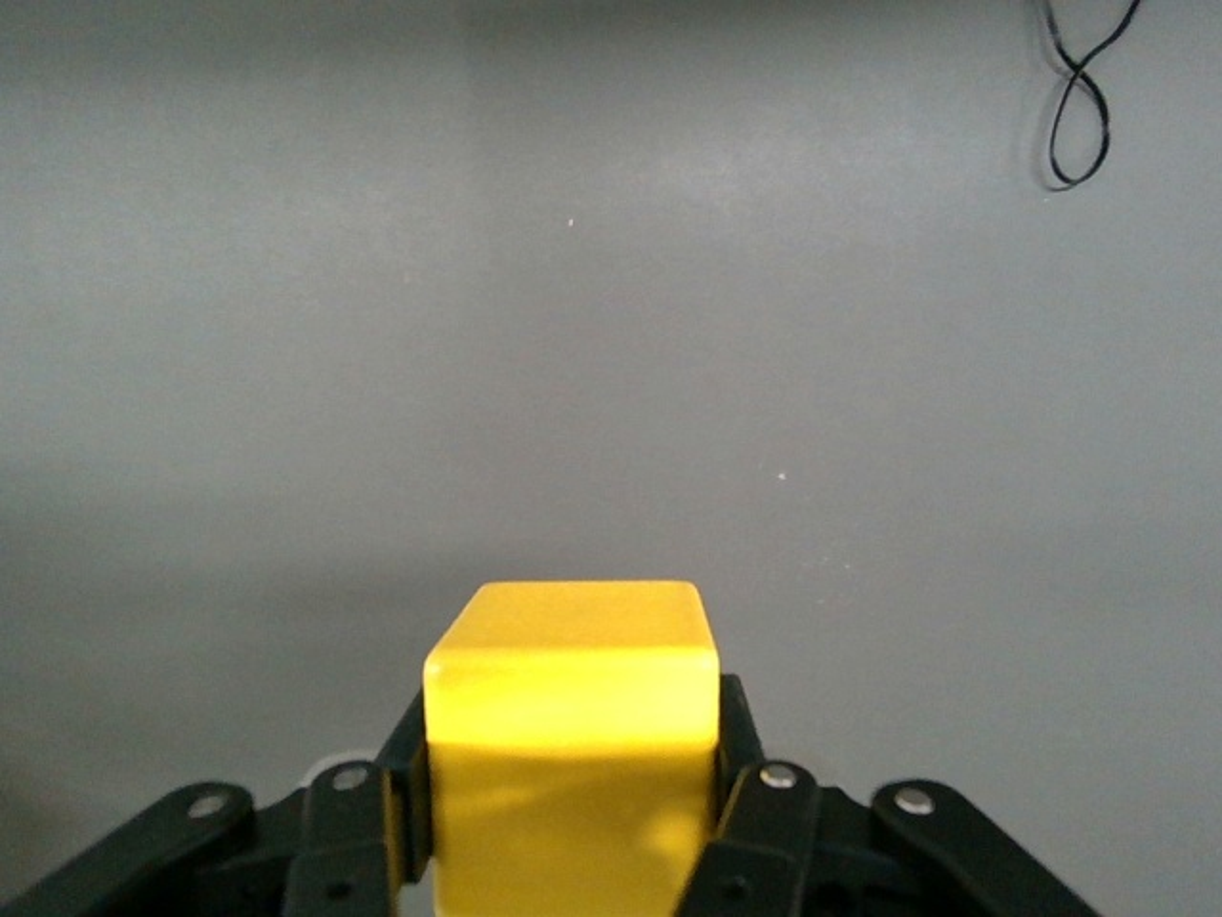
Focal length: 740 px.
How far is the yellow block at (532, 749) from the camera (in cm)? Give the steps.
Physical size ≈ 4.7 cm
Edge pixels: (430, 749), (715, 749)
Size in the image = 715 − 430 = 285 px
Distance from the camera = focal length × physical size / size in the image = 740 × 4.7 / 285 = 12.2 cm
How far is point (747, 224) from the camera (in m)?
0.510
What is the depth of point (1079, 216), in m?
0.505
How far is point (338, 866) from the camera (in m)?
0.090
